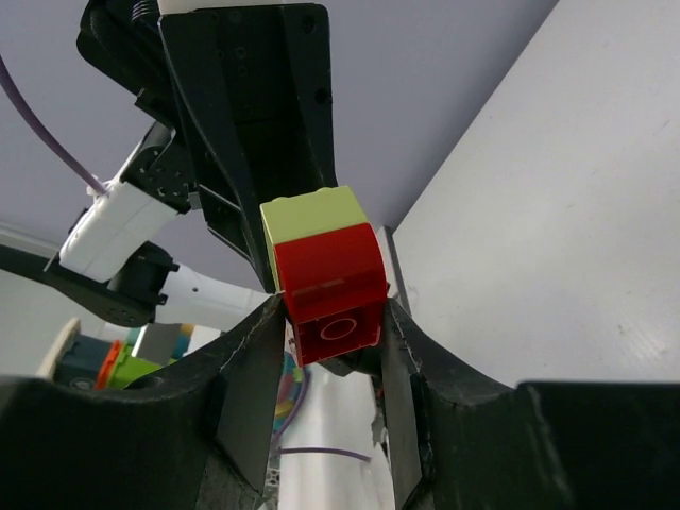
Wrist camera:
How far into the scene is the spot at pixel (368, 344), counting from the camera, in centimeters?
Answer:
15.1
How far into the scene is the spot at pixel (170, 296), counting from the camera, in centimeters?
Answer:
49.5
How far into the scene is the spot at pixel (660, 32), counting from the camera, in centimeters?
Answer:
39.5
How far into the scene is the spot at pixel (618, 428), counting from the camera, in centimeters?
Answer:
3.1
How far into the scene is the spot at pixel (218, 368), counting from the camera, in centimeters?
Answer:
8.3
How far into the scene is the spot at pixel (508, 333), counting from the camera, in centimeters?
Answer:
44.0
